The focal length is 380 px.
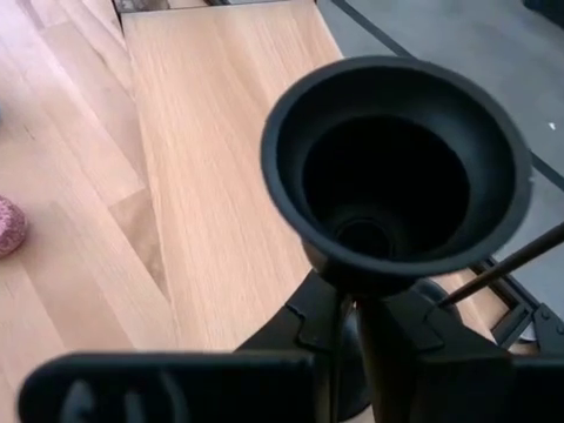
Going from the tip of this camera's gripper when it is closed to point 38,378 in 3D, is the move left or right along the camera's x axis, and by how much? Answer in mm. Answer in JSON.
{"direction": "left", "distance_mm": 41}

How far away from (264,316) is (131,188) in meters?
0.280

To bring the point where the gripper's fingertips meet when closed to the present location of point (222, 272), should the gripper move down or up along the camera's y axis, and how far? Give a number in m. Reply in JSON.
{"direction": "down", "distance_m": 0.022}

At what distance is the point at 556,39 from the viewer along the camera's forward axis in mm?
2136

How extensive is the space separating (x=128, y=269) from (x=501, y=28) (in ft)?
8.292

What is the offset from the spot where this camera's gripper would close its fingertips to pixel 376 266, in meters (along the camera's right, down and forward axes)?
(-0.007, -0.010, -0.055)

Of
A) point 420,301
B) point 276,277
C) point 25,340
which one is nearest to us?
point 420,301

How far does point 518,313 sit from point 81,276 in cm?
45.6

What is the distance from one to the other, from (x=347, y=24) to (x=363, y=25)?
0.090 m

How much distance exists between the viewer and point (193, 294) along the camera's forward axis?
0.248 meters

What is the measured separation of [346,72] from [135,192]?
420 millimetres

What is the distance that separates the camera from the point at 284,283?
0.254 meters

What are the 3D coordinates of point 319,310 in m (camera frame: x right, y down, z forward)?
(0.007, 0.019, 0.072)

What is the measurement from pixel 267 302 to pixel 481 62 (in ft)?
7.257

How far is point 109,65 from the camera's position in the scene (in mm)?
542

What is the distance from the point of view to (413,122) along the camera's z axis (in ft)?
0.253

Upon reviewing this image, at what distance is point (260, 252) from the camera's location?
0.868 feet

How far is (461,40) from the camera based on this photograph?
80.50 inches

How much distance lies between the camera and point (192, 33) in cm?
37.0

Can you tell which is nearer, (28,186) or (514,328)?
(514,328)

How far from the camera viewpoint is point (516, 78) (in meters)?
1.933

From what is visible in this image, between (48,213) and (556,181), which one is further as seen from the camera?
(556,181)

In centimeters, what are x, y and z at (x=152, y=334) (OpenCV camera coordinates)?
(-12.3, 11.7, 37.5)

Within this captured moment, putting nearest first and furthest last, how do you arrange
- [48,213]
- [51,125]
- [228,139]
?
[228,139] < [48,213] < [51,125]

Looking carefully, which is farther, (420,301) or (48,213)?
(48,213)

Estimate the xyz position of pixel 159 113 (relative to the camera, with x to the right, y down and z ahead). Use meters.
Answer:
(-0.099, -0.080, 0.321)

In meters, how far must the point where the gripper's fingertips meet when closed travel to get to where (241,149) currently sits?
0.217
